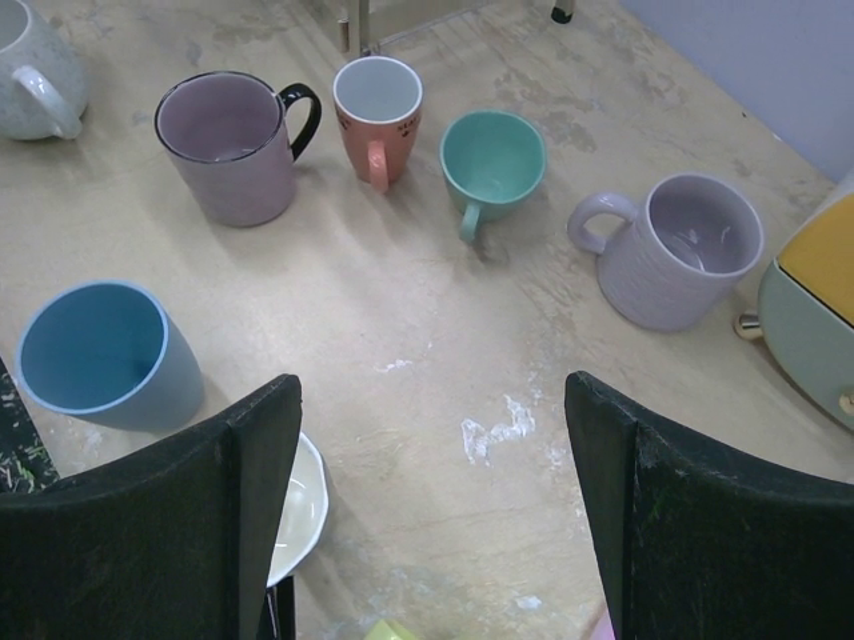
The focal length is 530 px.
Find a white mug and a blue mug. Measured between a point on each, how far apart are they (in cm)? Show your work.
White mug: at (43, 76), depth ≈ 39.1 cm
Blue mug: at (104, 359), depth ≈ 33.4 cm
Difference in the image plane ≈ 22.6 cm
Depth difference = 39.1 − 33.4 = 5.7 cm
Total distance = √(difference in the image plane² + depth difference²) = √(22.6² + 5.7²) = 23.3 cm
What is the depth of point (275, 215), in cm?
44.0
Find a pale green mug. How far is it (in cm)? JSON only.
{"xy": [494, 150], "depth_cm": 45.3}
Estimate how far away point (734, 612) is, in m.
0.069
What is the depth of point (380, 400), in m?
0.392
